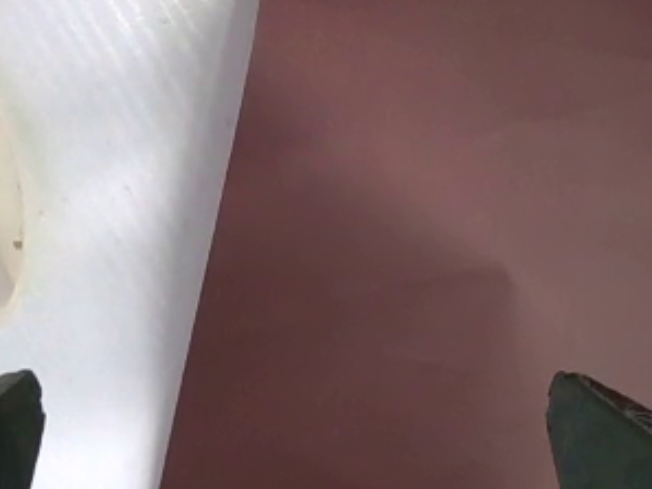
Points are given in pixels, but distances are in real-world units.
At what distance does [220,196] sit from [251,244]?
1.7cm

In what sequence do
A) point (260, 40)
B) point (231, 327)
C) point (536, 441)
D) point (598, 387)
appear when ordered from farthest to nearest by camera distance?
point (536, 441) > point (231, 327) > point (260, 40) > point (598, 387)

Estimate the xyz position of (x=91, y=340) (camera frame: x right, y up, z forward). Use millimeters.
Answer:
(-70, -29, 255)

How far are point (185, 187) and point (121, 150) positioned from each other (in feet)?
0.066

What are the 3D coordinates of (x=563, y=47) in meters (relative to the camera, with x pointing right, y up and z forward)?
(0.066, 0.055, 0.247)

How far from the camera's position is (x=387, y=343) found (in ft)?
0.889

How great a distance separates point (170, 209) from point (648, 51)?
0.144m

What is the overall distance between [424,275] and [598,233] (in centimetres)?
5.6

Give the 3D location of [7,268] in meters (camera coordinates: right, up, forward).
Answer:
(-0.089, -0.007, 0.239)

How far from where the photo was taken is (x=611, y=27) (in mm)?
247

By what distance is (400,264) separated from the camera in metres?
0.262

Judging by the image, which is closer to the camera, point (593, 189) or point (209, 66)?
point (209, 66)

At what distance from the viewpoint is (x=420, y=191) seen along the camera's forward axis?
0.835 feet

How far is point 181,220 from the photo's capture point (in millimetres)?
246

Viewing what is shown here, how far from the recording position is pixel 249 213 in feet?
0.813

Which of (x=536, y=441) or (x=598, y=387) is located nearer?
(x=598, y=387)

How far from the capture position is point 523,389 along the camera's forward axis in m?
0.286

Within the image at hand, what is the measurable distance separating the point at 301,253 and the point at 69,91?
79 mm

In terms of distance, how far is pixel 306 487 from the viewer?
0.938 ft

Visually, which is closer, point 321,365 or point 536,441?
point 321,365

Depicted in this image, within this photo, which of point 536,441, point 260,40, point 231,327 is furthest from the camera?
point 536,441

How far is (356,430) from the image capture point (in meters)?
0.281

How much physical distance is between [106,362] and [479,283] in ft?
0.385
